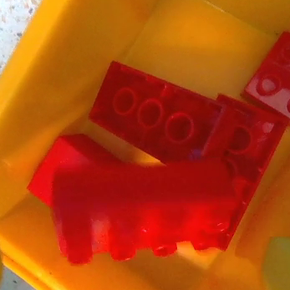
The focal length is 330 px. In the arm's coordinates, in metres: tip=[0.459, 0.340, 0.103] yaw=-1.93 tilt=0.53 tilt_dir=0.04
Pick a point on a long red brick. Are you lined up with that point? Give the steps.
Long red brick: at (144, 209)
Going straight down, the gripper lands at: (145, 233)
Gap right in the picture ≈ 0.000 m
Gap up in the picture ≈ 0.009 m
Picture right, in the arm's axes = (cos(yaw), sin(yaw)) = (cos(-1.93), sin(-1.93)) = (-0.352, -0.936)
Picture up, in the arm's axes = (-sin(yaw), cos(yaw)) = (0.936, -0.352)
Move = gap right × picture right + gap up × picture up = 0.000 × (-0.352, -0.936) + 0.009 × (0.936, -0.352) = (0.008, -0.003) m
Target = tip + move = (0.459, 0.340) + (0.008, -0.003) = (0.467, 0.337) m
Length of the move = √(0.008² + (-0.003)²) = 0.009 m
Lined up (within 0.02 m)? 0.009 < 0.02, so yes
